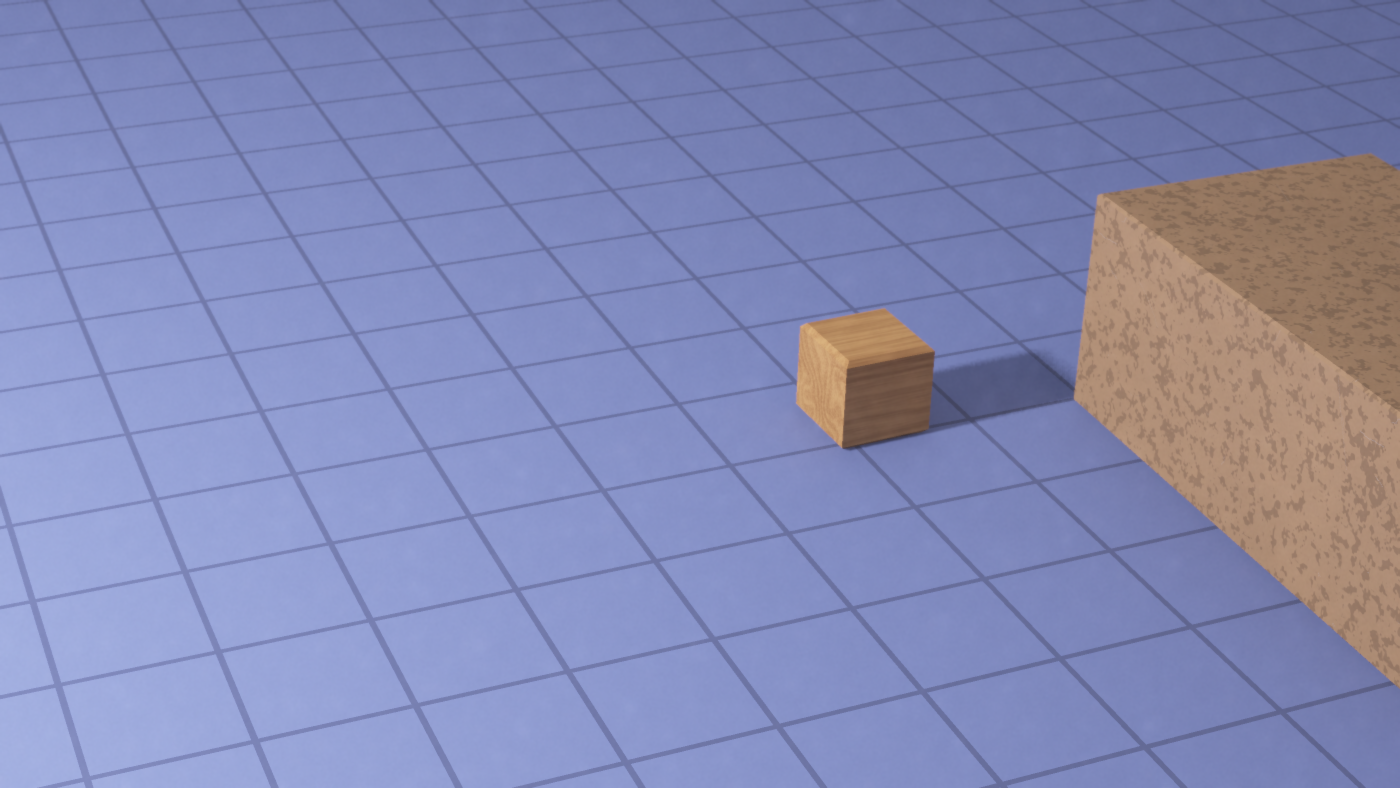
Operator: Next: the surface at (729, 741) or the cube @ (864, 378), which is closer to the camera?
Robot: The surface at (729, 741).
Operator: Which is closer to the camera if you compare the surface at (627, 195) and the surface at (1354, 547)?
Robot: The surface at (1354, 547), it seems.
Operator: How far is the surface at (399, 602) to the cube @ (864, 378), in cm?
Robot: The distance is about 14.5 cm.
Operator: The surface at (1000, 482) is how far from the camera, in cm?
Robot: About 62.4 cm from the camera.
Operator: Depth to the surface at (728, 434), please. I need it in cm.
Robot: 64.4 cm from the camera.
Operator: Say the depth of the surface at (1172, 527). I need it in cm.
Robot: Roughly 60.6 cm from the viewpoint.
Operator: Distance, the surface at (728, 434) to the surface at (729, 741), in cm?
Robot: The distance is about 14.1 cm.
